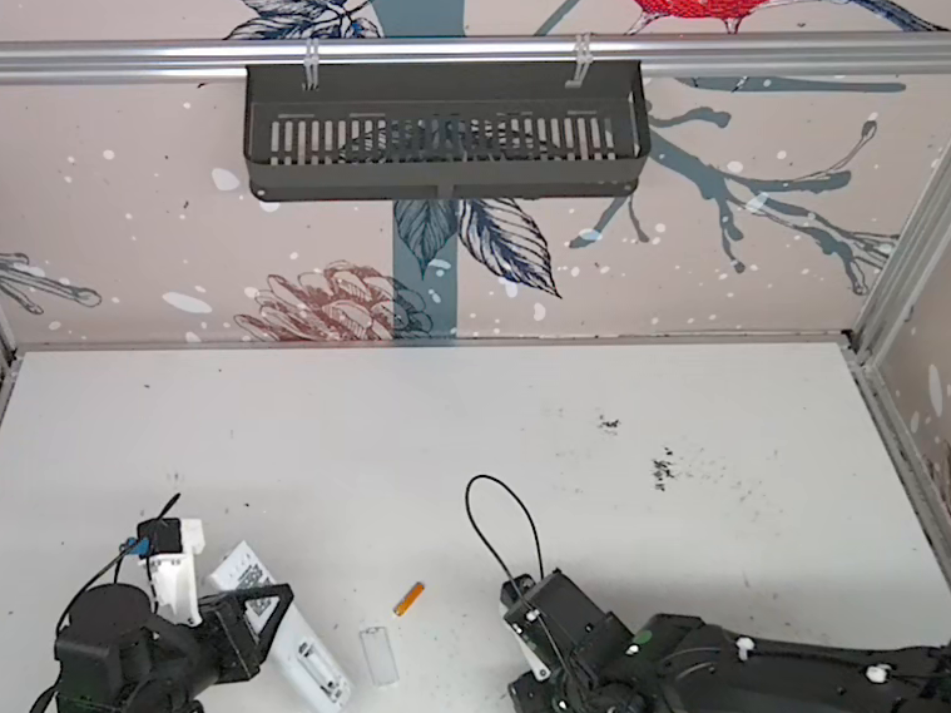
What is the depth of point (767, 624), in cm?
97.2
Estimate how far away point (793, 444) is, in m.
1.130
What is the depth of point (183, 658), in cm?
71.7
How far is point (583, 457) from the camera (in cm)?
112.4
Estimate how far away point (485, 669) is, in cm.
94.3
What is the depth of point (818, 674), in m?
0.541
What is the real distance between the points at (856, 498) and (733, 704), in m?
0.598
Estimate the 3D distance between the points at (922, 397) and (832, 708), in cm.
78.6
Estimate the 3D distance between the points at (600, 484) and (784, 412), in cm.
27.8
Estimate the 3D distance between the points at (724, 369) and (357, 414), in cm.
49.8
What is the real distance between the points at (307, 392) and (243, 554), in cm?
43.8
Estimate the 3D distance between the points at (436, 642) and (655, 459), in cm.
37.1
